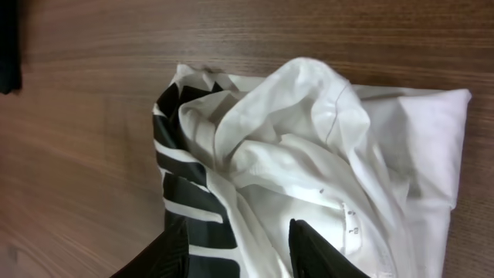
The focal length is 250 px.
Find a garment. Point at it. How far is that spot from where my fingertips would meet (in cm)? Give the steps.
Where the fingertips would meet: pixel (244, 230), depth ≈ 9.5 cm
Garment: pixel (280, 150), depth ≈ 17.1 cm
Ahead = object depth - fingertip depth = 17.1 - 9.5 = 7.6 cm
Right of the fingertips ≈ 2.5 cm
Down from the fingertips ≈ -2.6 cm
Straight-line distance = √(ahead² + right² + down²) = √(7.6² + 2.5² + (-2.6)²) = 8.4 cm
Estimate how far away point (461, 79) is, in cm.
15.4
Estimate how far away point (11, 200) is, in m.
0.476
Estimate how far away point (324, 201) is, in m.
0.170
